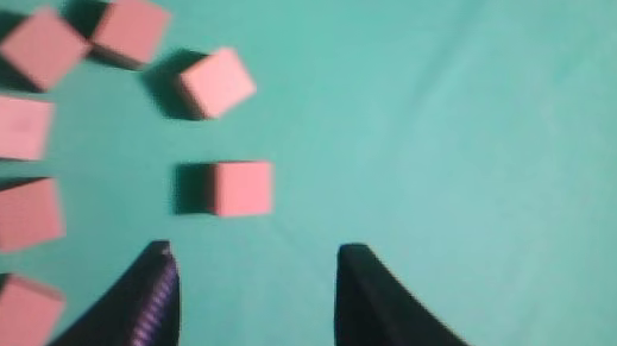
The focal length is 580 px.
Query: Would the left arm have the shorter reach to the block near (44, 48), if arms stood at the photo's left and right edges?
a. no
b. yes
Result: b
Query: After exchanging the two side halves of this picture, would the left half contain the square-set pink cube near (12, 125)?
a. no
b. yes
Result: a
